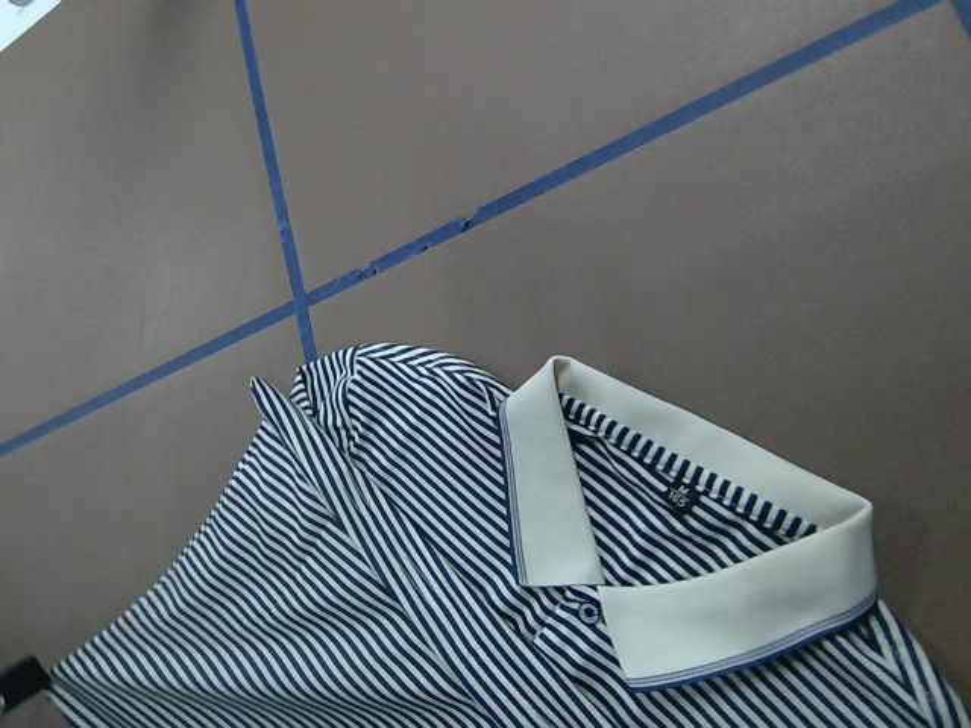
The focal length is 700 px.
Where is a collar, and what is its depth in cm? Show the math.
Position in the image: (733, 618)
Edge pixels: (510, 475), (829, 632)
Apparent span = √((829 - 510)² + (632 - 475)²) = 356 px
Real span ≈ 15.9 cm
Distance = focal length × real span / apparent span = 700 × 15.9 / 356 = 31.3 cm
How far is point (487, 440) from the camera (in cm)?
37.7
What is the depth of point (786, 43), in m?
0.35
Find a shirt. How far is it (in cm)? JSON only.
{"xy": [433, 545], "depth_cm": 37.9}
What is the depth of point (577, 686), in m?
0.34
